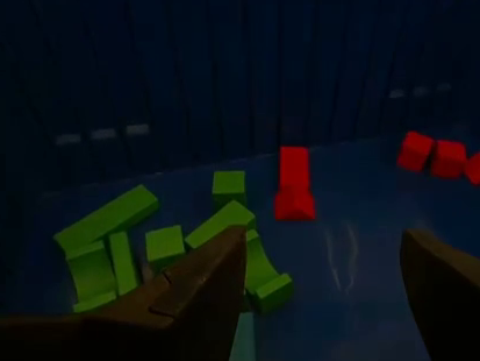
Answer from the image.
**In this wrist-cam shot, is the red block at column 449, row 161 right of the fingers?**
Yes

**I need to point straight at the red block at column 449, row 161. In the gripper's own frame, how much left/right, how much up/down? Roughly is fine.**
The in-plane displacement from the gripper axis to the red block at column 449, row 161 amounts to 7 in to the right and 3 in down.

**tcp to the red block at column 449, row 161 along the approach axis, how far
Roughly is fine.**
Only counting the approach direction, the red block at column 449, row 161 is forward of the fingertip plane by 11 in.

